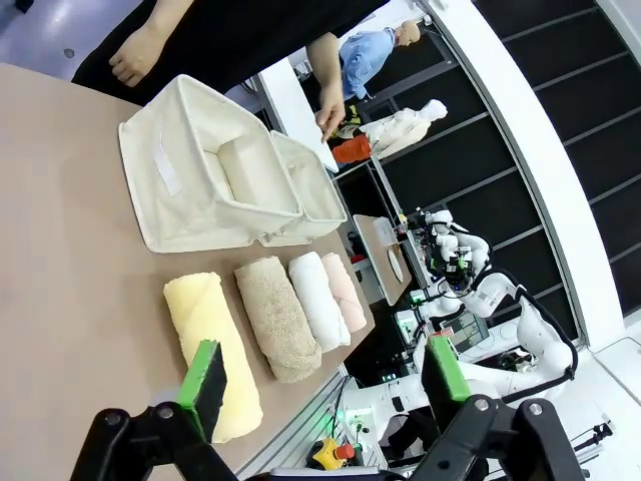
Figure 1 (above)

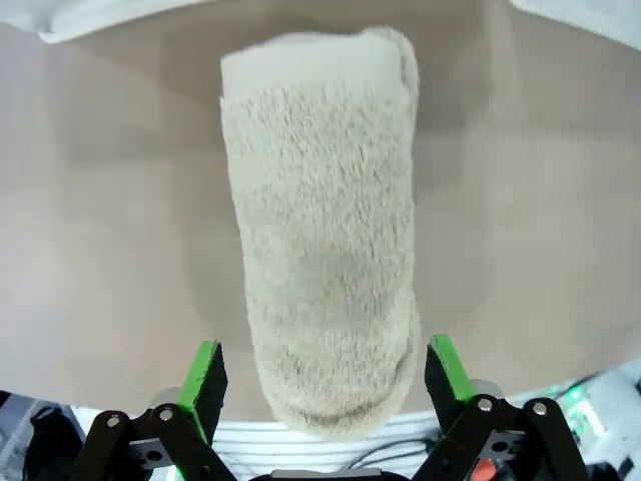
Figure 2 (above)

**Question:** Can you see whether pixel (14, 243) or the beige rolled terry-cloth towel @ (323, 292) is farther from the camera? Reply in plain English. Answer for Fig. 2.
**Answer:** pixel (14, 243)

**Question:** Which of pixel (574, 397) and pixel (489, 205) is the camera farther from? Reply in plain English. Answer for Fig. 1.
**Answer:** Pixel (489, 205) is farther.

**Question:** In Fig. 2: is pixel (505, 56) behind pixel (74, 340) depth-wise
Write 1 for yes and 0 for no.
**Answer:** 0

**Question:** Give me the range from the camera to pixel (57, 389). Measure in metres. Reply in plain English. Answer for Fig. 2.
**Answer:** It's roughly 0.273 metres from the lens.

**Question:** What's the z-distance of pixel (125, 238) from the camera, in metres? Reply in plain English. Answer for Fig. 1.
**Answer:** It's about 0.425 metres away.

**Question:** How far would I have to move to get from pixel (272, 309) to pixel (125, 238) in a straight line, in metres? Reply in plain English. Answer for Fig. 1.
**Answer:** approx 0.252 metres

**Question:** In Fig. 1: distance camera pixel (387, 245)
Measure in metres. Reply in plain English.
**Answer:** That's 2.669 metres.

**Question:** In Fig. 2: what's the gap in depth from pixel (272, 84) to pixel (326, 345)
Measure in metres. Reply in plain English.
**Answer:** Pixel (326, 345) sits 0.028 metres further back.

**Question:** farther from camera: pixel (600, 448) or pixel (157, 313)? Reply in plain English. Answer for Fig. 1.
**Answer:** I'd go with pixel (600, 448).

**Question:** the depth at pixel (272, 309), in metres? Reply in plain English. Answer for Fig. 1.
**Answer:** Looks like 0.568 metres.

